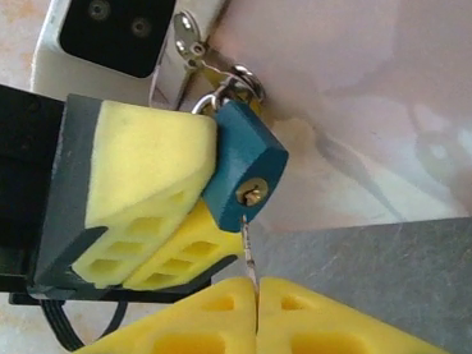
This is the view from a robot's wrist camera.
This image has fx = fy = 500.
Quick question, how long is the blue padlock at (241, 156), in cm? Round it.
Approximately 3 centimeters.
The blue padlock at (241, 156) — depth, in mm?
117 millimeters or so.
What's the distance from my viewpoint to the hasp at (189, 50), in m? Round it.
Estimated at 0.14 meters.
